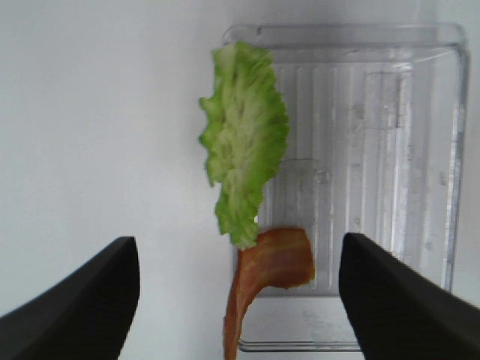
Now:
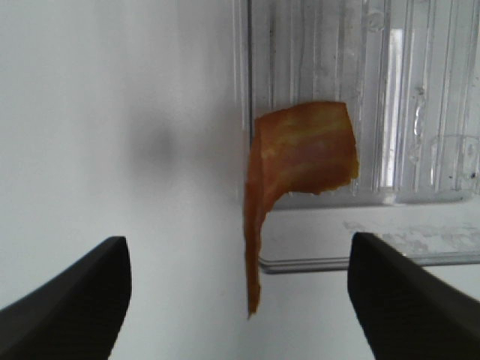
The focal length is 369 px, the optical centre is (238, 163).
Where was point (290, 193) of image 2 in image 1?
[268, 287]
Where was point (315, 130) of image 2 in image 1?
[283, 247]
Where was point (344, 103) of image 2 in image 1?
[303, 229]
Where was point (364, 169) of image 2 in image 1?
[320, 272]
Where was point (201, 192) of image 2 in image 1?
[205, 285]
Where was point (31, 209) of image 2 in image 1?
hidden
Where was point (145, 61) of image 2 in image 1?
[170, 201]
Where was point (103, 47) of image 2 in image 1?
[144, 193]
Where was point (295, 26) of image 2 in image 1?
[269, 180]
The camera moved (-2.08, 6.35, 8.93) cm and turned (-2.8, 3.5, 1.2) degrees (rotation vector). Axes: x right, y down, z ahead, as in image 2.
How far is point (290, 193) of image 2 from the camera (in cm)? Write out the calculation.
In image 1: (268, 287)
Lens distortion: small
With the camera's turn undone = (268, 287) rotated by (2.8, -3.5, -1.2) degrees = (247, 266)
Parallax in y = 266 - 193 = 73 px
Pixels from centre = 266 - 163 = 103 px
Depth = (focal length * move down - pixels from centre * move ahead) / parallax = (369 * 6.35 - 103 * 8.93) / 73 = (2343.15 - 919.79) / 73 = 1423.36 / 73 = 19.5 cm
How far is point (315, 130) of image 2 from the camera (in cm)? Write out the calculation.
In image 1: (283, 247)
Lens distortion: small
With the camera's turn undone = (283, 247) rotated by (2.8, -3.5, -1.2) degrees = (261, 227)
Parallax in y = 227 - 130 = 97 px
Pixels from centre = 227 - 163 = 64 px
Depth = (focal length * move down - pixels from centre * move ahead) / parallax = (369 * 6.35 - 64 * 8.93) / 97 = (2343.15 - 571.52) / 97 = 1771.63 / 97 = 18.3 cm
